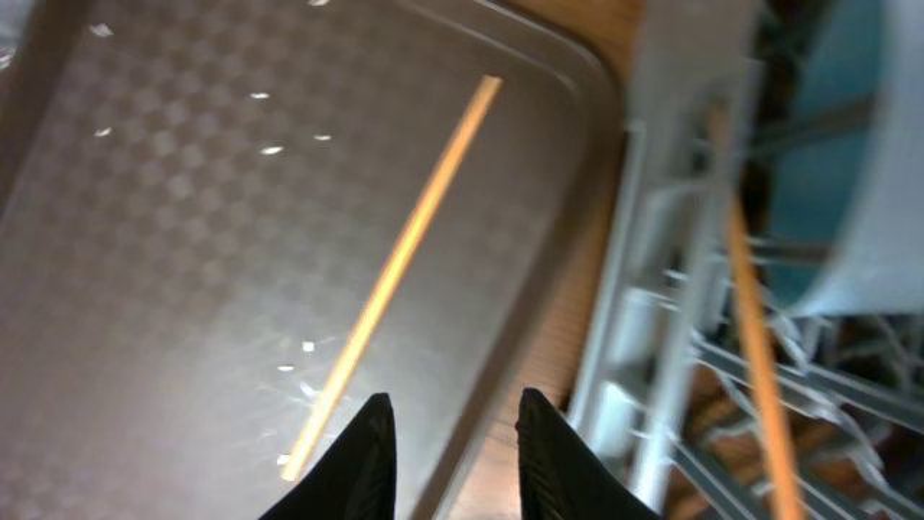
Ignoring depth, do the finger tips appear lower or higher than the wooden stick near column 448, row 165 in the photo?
lower
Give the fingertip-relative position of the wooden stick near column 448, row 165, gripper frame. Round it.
1 cm left, 1 cm up and 17 cm forward
